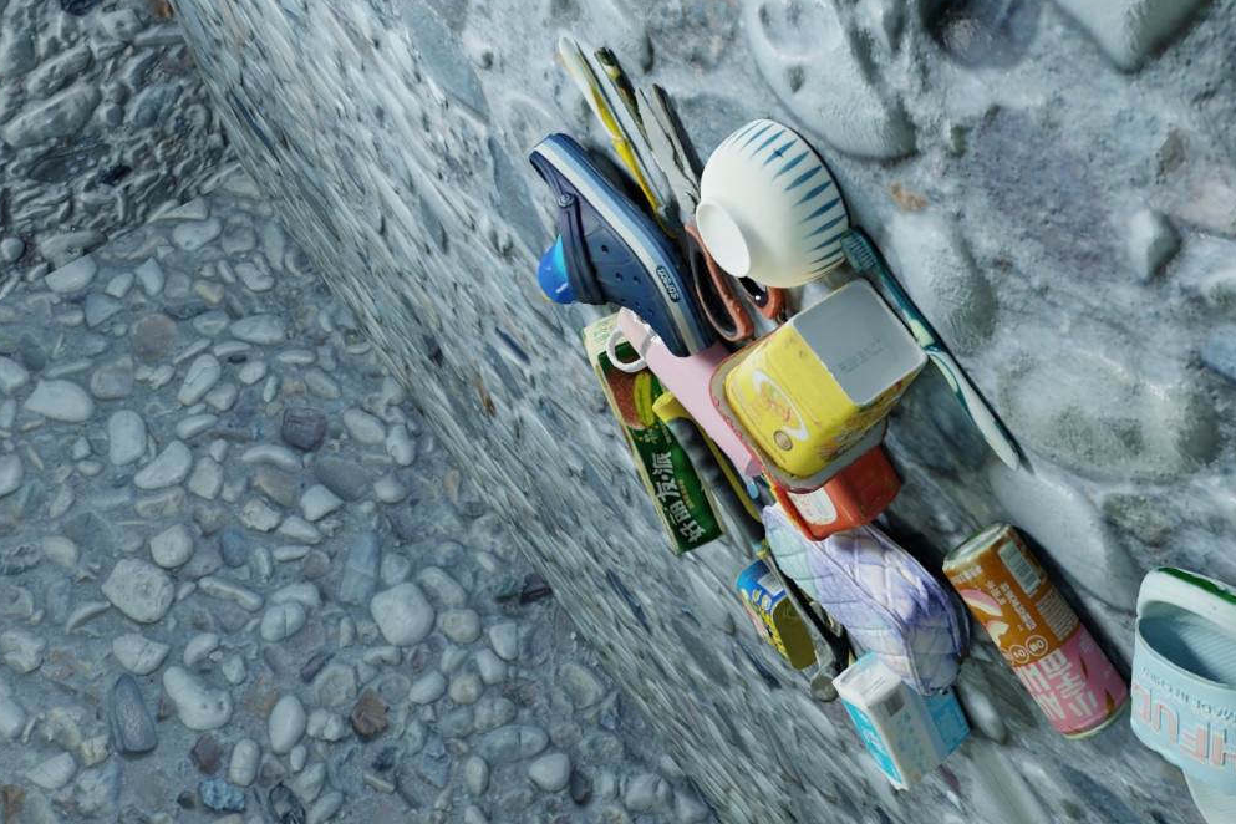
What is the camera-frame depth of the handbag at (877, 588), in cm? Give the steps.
Edge pixels: (764, 508), (952, 685)
Real size across the line of sight ≈ 22.3 cm
Size in pixels = √((952 - 764)² + (685 - 508)²) = 258 px
Focal length ≈ 1140 px
Distance from the camera = focal length × real size / size in pixels = 1140 × 22.3 / 258 = 98.5 cm
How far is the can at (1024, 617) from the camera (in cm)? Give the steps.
Edge pixels: (969, 537), (1106, 727)
Real size across the line of sight ≈ 16.2 cm
Size in pixels = √((1106 - 969)² + (727 - 537)²) = 234 px
Distance from the camera = focal length × real size / size in pixels = 1140 × 16.2 / 234 = 78.9 cm
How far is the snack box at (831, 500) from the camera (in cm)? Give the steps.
Edge pixels: (785, 513), (898, 474)
Real size across the line of sight ≈ 9.5 cm
Size in pixels = √((898 - 785)² + (513 - 474)²) = 120 px
Distance from the camera = focal length × real size / size in pixels = 1140 × 9.5 / 120 = 90.2 cm
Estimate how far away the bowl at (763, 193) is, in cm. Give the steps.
Edge pixels: (772, 120), (772, 287)
Real size across the line of sight ≈ 11.4 cm
Size in pixels = 287 - 120 = 167 px
Distance from the camera = focal length × real size / size in pixels = 1140 × 11.4 / 167 = 77.8 cm
